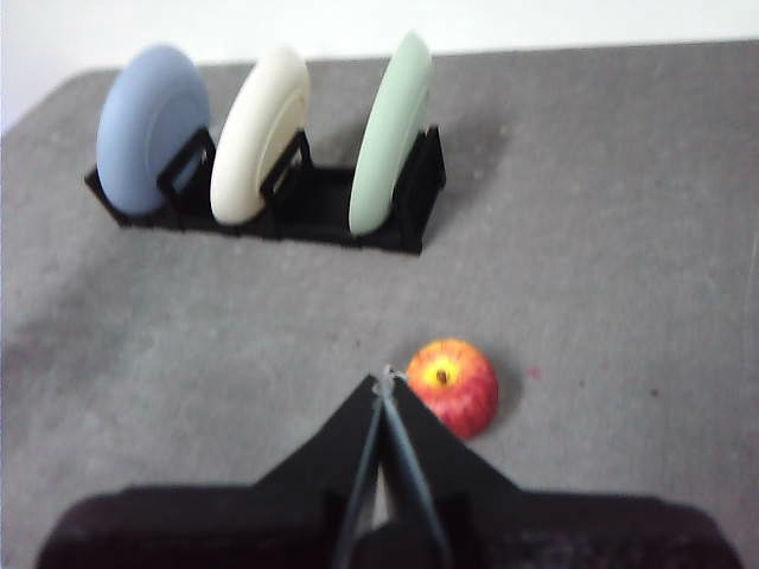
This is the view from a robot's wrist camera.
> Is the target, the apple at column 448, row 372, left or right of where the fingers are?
right
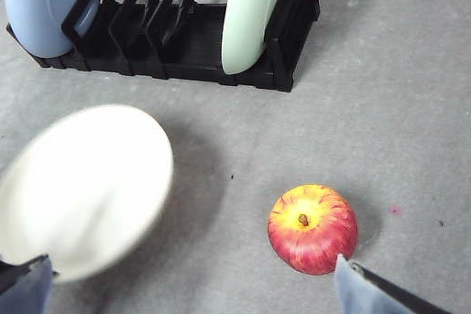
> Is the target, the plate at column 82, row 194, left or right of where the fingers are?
left
